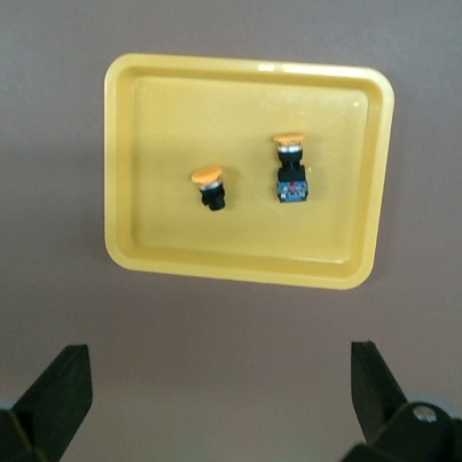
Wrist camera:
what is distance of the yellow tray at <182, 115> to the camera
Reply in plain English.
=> The depth of the yellow tray at <182, 115> is 21 in.
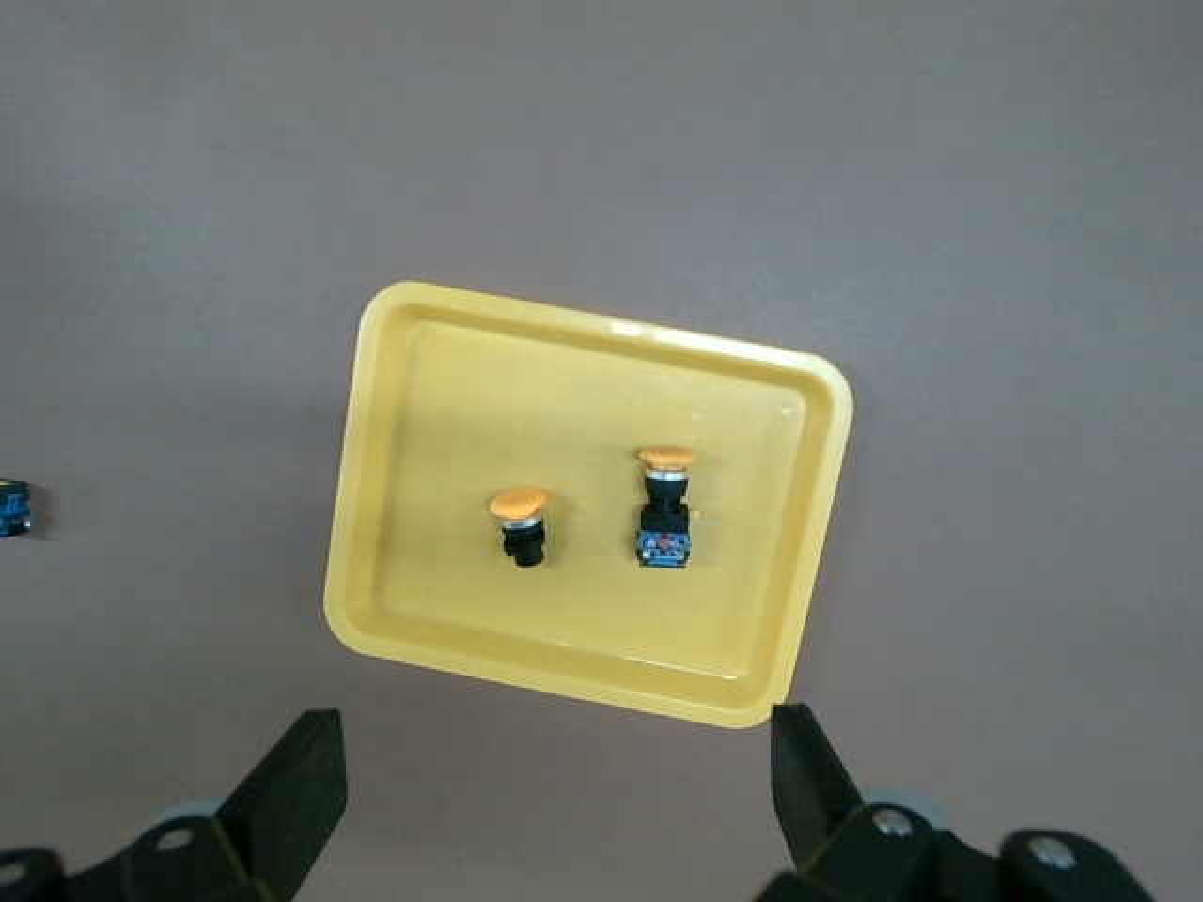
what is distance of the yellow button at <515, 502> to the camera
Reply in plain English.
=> The depth of the yellow button at <515, 502> is 20 in.
